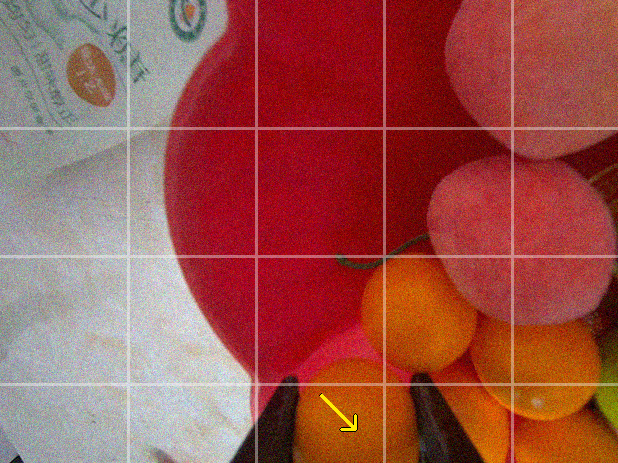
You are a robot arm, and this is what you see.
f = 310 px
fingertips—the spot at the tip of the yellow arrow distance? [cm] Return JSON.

{"result_cm": 2.4}

